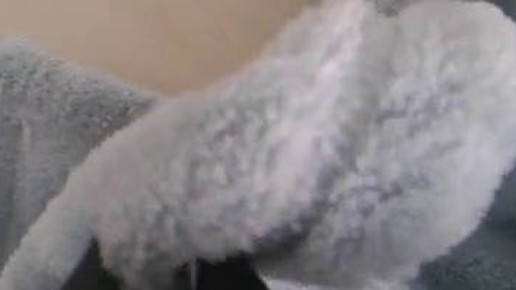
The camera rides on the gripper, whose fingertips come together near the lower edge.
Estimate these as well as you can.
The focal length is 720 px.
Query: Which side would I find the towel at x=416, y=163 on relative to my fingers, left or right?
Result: I'd say right.
